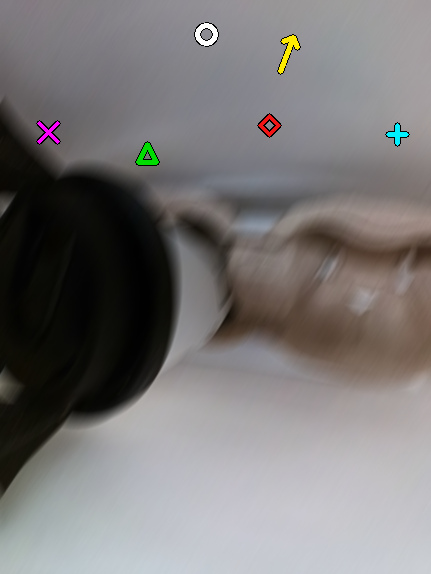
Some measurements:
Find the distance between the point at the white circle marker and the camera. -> Around 15.3 centimeters.
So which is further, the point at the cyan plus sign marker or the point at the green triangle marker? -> My answer is the point at the green triangle marker.
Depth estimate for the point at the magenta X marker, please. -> The point at the magenta X marker sits about 22.8 centimeters away.
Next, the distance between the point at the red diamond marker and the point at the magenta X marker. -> Around 20.3 centimeters.
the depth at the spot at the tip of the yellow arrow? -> 13.8 centimeters or so.
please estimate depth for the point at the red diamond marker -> About 17.2 centimeters from the camera.
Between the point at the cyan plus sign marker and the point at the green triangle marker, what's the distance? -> 17.4 centimeters
